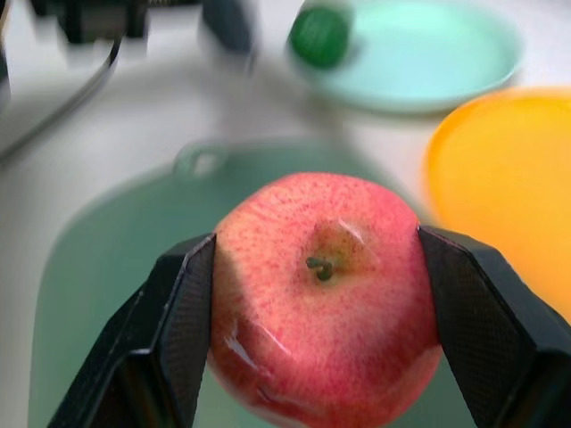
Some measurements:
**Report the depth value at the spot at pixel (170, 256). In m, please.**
Around 0.075 m

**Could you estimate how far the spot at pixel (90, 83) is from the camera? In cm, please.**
Around 30.9 cm

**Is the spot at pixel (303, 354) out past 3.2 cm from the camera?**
Yes

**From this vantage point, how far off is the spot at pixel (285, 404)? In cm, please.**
Around 7.5 cm

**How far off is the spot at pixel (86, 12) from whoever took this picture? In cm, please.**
Around 15.2 cm

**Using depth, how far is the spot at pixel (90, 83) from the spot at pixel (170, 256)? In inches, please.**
Around 11.9 in

